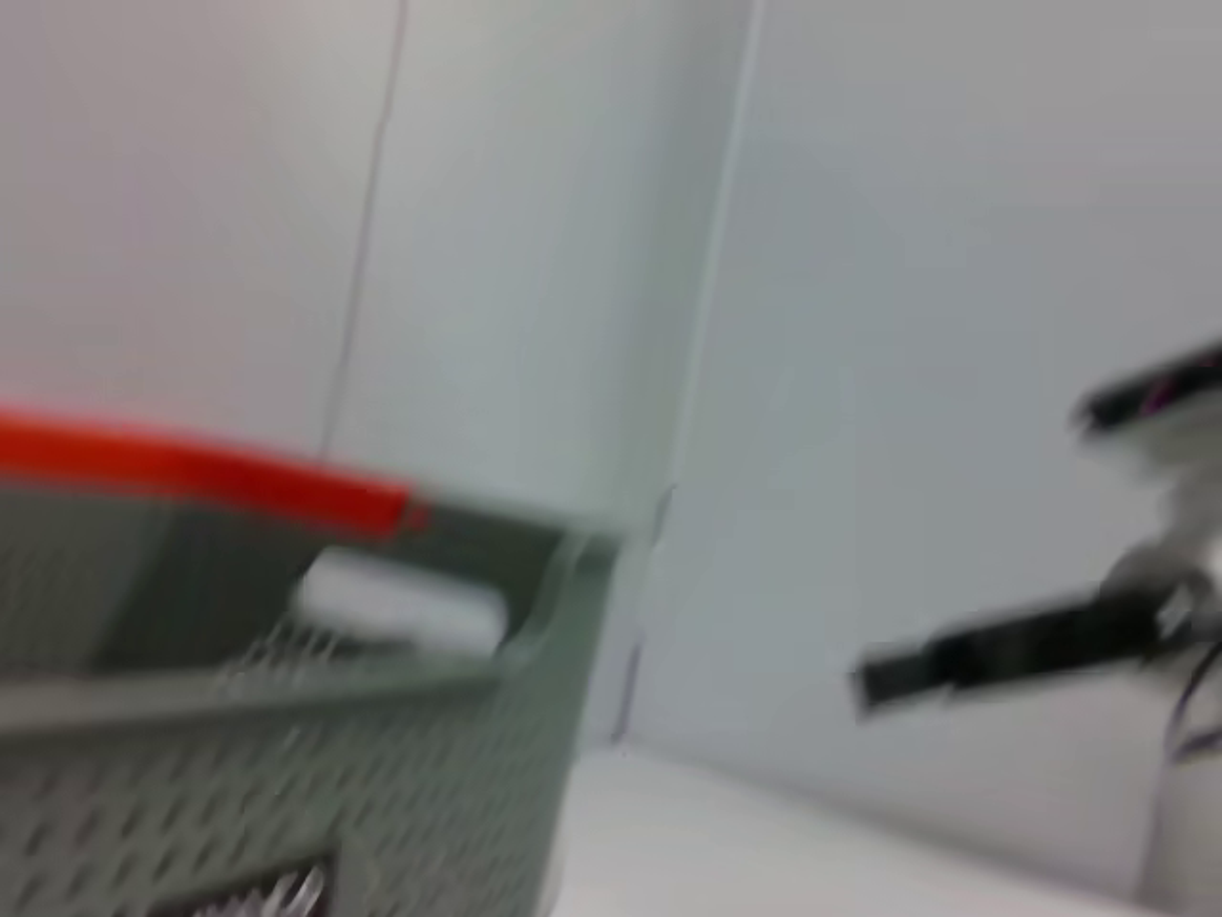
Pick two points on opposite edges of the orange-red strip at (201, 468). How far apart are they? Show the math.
Real size: about 2.5 cm
Opposite edges: (197, 498), (206, 444)
Size in pixels = sqrt((206 - 197)^2 + (498 - 444)^2) = 55 px
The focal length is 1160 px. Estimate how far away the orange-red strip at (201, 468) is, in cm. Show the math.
Distance from the camera = focal length * real size / size in pixels = 1160 * 2.5 / 55 = 52.7 cm
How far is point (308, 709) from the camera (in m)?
0.277
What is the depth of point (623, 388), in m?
0.863
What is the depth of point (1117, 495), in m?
0.807
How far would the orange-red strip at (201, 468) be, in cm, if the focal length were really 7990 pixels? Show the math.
Distance from the camera = focal length * real size / size in pixels = 7990 * 2.5 / 55 = 363.2 cm
